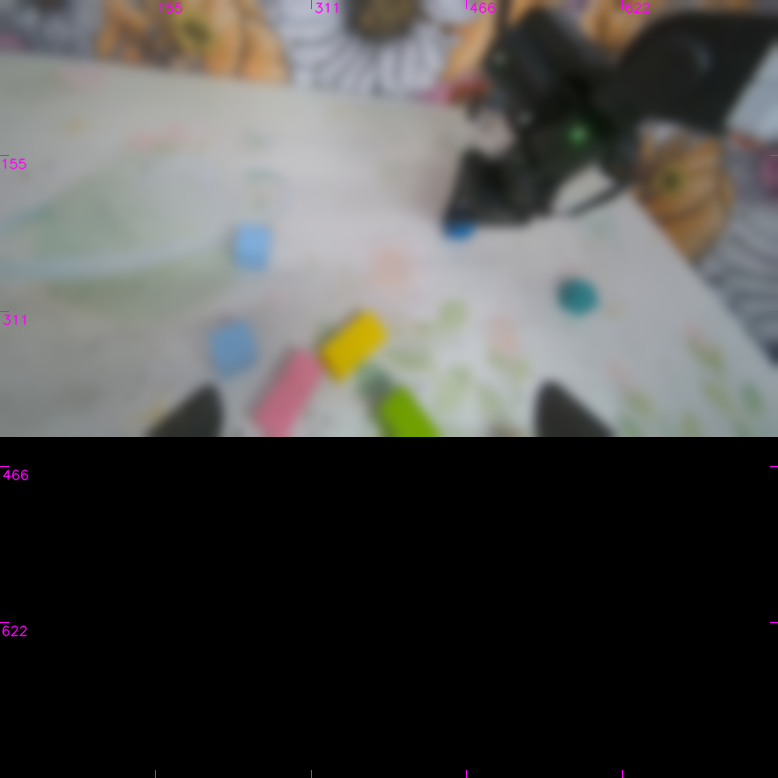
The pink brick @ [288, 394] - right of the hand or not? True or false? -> false
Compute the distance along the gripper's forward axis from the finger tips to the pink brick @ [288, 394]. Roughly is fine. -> 0.11 m
